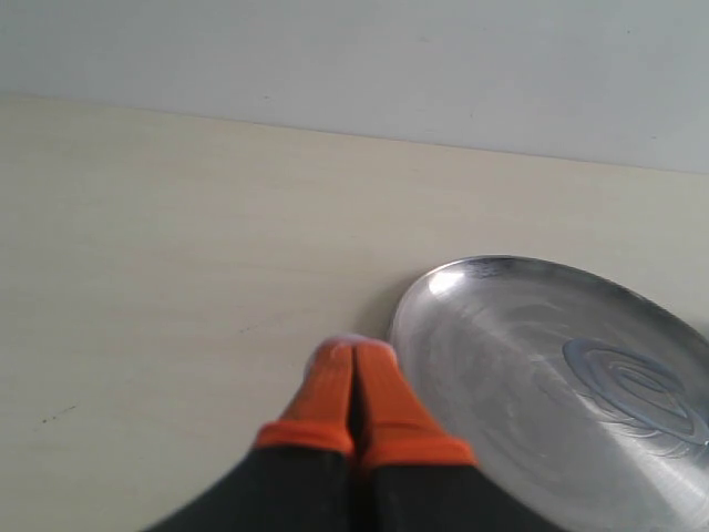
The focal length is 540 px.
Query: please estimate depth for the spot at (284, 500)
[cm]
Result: 6.3 centimetres.
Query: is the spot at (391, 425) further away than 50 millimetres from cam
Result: Yes.
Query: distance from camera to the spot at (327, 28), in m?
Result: 0.595 metres, roughly.
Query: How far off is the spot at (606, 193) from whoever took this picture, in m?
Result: It's 0.640 metres away.
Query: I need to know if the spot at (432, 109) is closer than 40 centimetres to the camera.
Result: No.
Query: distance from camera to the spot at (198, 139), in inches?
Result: Depth: 23.6 inches.
